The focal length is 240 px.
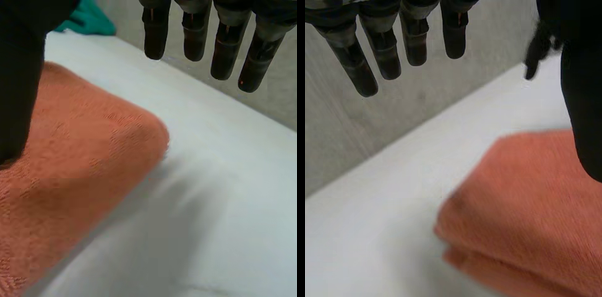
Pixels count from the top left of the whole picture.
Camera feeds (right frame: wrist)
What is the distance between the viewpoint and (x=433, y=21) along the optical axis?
2.285ft

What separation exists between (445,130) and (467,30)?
1.248 feet

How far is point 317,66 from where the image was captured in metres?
0.557

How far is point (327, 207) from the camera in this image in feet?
1.579

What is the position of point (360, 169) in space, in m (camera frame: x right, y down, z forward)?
(-0.228, 0.051, 0.601)

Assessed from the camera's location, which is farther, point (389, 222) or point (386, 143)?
point (386, 143)

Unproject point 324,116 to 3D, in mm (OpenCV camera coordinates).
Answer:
(-302, -76, 578)

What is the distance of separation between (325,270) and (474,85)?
2.161ft

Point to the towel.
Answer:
(560, 216)

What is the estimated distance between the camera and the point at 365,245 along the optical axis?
1.053ft

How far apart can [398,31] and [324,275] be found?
0.575 metres

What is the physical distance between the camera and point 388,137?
670 millimetres

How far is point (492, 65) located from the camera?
0.841 m

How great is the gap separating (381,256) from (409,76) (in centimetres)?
51.1

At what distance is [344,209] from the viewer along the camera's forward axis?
1.446ft

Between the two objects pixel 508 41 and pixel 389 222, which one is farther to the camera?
pixel 508 41

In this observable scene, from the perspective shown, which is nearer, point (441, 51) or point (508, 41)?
point (441, 51)

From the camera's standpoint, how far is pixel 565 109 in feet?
1.372
